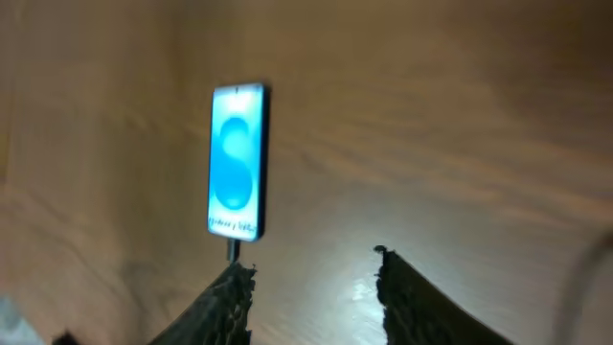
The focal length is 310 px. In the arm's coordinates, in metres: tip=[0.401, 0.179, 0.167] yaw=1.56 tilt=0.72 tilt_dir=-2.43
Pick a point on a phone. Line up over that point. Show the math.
Phone: pixel (239, 113)
Going straight down, the gripper lands at: (414, 232)
Error right in the picture ≈ -0.170 m
Error up in the picture ≈ 0.116 m
Picture right, in the arm's axes = (cos(yaw), sin(yaw)) = (cos(1.56), sin(1.56)) = (0.011, 1.000)
Picture up, in the arm's axes = (-sin(yaw), cos(yaw)) = (-1.000, 0.011)
Move = error right * picture right + error up * picture up = -0.170 * (0.011, 1.000) + 0.116 * (-1.000, 0.011) = (-0.118, -0.169) m
New position = tip + move = (0.401, 0.179) + (-0.118, -0.169) = (0.283, 0.010) m
Distance to move = sqrt((-0.118)^2 + (-0.169)^2) = 0.206 m
Lined up before moving (within 0.02 m)? 0.206 >= 0.02, so no
